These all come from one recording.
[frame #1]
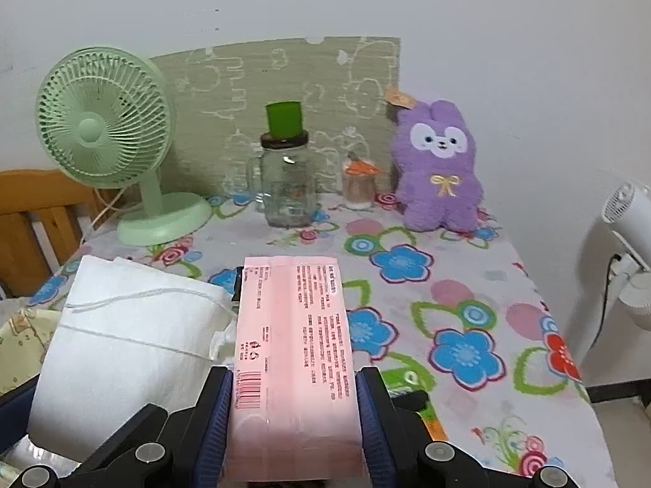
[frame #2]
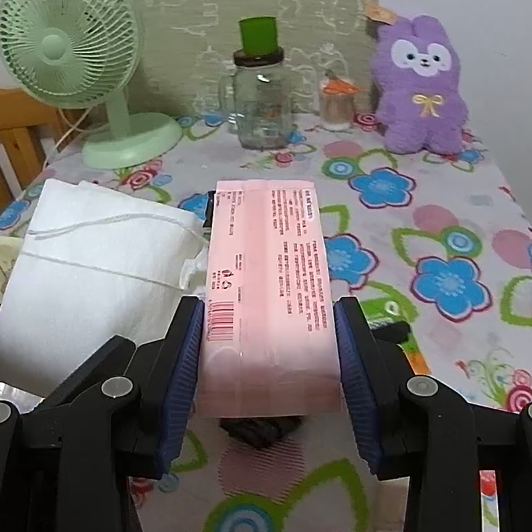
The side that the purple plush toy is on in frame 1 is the right.
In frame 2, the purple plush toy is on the right.
